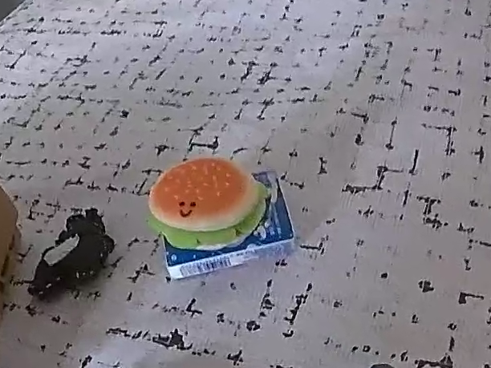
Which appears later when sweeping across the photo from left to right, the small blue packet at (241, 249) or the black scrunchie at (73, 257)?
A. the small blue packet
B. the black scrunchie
A.
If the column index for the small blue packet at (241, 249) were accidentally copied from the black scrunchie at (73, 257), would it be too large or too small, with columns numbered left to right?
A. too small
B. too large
A.
